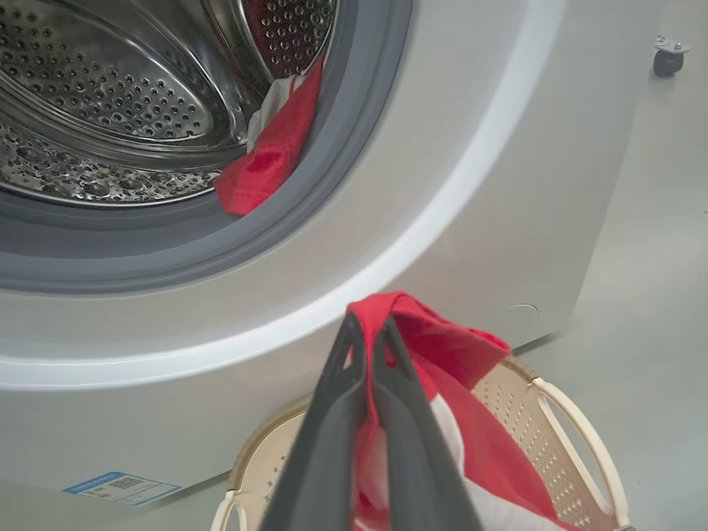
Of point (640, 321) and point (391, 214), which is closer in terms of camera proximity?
point (391, 214)

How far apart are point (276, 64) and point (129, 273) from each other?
367mm

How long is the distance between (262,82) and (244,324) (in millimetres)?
358

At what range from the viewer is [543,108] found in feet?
0.700

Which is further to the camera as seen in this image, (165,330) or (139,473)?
(139,473)

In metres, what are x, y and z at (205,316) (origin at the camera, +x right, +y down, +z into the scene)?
(-0.108, 0.038, 0.264)

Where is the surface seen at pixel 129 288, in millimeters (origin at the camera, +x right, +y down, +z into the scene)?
(-149, 16, 241)

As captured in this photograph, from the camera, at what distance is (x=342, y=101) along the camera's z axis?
0.198 m

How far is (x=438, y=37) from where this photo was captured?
0.185 metres

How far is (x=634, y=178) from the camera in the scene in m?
0.653

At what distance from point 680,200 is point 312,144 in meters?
0.719

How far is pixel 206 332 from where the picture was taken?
0.900 feet

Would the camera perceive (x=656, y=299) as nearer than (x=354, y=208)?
No

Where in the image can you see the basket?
(578,434)

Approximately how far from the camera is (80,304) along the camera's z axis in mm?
235

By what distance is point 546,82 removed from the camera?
201mm

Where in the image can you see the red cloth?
[453, 347]

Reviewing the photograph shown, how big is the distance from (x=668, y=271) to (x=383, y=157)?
1.799ft

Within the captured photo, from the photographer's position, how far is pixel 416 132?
0.215 meters
